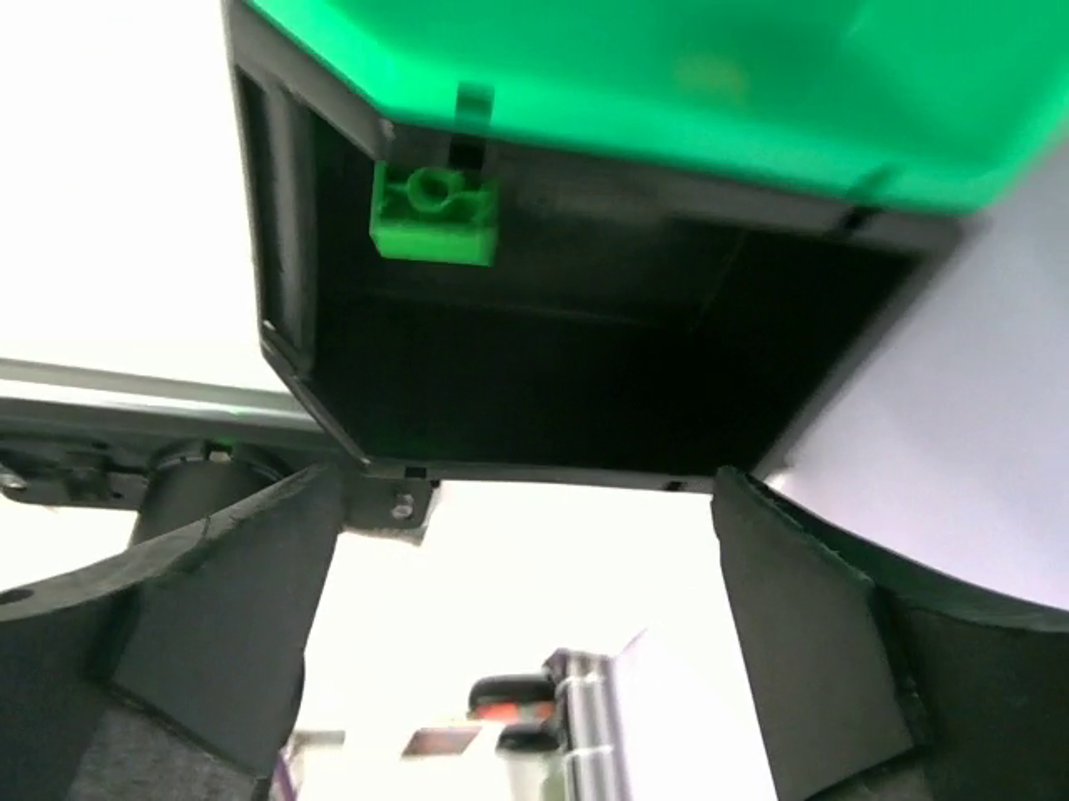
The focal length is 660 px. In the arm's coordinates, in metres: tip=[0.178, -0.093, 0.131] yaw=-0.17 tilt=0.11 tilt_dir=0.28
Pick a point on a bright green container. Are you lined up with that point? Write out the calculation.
Bright green container: pixel (907, 104)
Going straight down, the gripper lands at: (503, 206)
Error right in the picture ≈ 0.104 m
Error up in the picture ≈ 0.051 m
Picture right, in the arm's axes = (cos(yaw), sin(yaw)) = (cos(-0.17), sin(-0.17)) = (0.986, -0.169)
Picture up, in the arm's axes = (-sin(yaw), cos(yaw)) = (0.169, 0.986)
Move = error right × picture right + error up × picture up = 0.104 × (0.986, -0.169) + 0.051 × (0.169, 0.986) = (0.111, 0.033) m
New position = tip + move = (0.178, -0.093) + (0.111, 0.033) = (0.289, -0.060) m
Length of the move = √(0.111² + 0.033²) = 0.116 m
Lined up (within 0.02 m)? 0.116 ≥ 0.02, so no
